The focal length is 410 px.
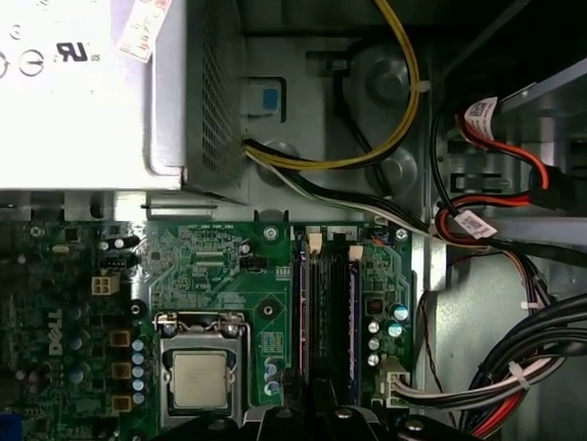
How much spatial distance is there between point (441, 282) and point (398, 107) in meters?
0.104

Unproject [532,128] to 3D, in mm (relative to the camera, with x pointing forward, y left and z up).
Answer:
(198, -115, 44)

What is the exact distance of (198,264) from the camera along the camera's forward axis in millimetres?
226

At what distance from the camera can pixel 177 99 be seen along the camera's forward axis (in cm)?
8.4

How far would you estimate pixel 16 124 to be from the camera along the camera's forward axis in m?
0.084

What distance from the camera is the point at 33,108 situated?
8.4 centimetres

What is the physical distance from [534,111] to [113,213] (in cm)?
21.4

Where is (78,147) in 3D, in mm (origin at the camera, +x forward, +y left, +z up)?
(84, 45, 15)

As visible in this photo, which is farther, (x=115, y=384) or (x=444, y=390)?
(x=444, y=390)

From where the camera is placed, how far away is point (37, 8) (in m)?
0.083

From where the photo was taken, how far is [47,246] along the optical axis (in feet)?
0.734

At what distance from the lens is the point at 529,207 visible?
17.3cm

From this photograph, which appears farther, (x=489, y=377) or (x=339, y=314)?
(x=339, y=314)

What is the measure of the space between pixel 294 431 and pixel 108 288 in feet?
0.502

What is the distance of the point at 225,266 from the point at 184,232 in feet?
0.098

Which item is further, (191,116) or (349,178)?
(349,178)

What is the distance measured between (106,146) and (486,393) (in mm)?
179

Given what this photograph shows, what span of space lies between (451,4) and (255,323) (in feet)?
0.625

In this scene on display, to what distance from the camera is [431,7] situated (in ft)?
0.658

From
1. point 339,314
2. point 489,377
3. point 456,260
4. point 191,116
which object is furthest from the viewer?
point 456,260

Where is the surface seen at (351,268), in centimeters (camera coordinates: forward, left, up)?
(21.4, -3.0, -2.5)

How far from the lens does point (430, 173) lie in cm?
23.6

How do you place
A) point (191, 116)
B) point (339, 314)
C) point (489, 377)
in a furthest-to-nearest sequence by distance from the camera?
1. point (339, 314)
2. point (489, 377)
3. point (191, 116)
